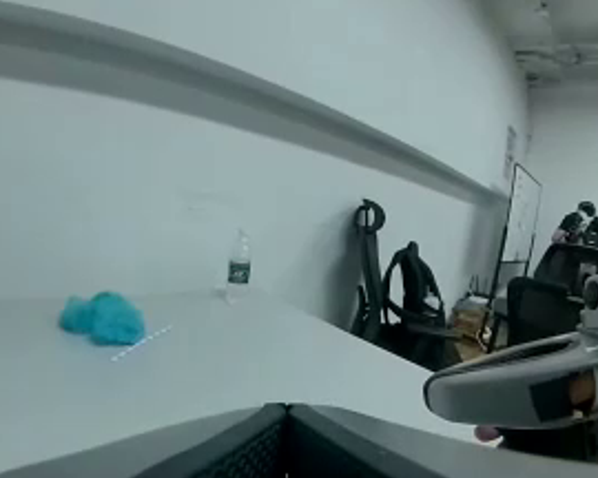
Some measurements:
### What's the depth of the spot at (415, 359) in this frame in cm?
135

### What's the depth to the spot at (80, 142) in cm?
82

### I want to know how far the spot at (127, 87) is from the camera. Give it in cm.
89

### I want to know how far the spot at (193, 257) is from the camera. Give it in cm.
113

### Looking at this photo, what's the depth of the spot at (151, 417) in cm?
41

### How far into the scene is the spot at (207, 282), counting from the camera in cm?
118

### How much distance separates the camera from the spot at (273, 151) in cm?
130

